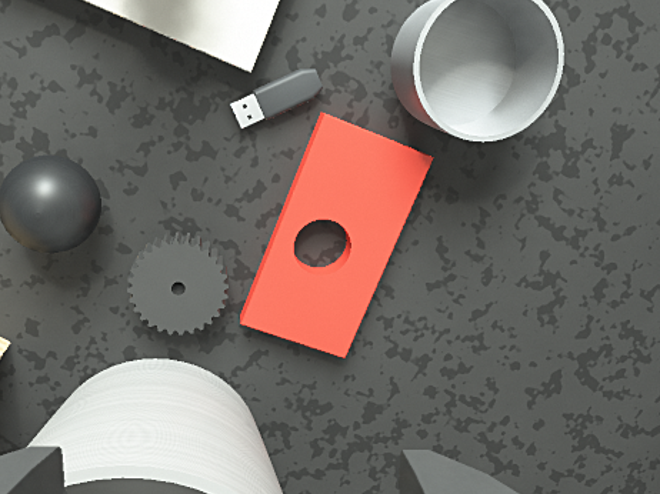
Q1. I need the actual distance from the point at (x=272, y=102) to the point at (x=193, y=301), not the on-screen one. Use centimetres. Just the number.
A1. 10.0

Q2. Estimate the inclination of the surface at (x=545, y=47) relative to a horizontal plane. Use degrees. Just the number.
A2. 89

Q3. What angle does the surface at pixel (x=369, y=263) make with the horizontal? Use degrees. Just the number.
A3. 0

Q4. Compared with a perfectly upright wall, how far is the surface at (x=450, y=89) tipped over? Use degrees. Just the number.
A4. 90

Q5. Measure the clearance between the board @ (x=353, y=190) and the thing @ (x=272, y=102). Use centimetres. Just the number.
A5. 0.8

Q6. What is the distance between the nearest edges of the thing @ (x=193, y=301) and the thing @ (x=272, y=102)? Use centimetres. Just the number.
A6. 5.6

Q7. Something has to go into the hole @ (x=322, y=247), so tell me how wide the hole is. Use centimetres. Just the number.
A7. 2.8

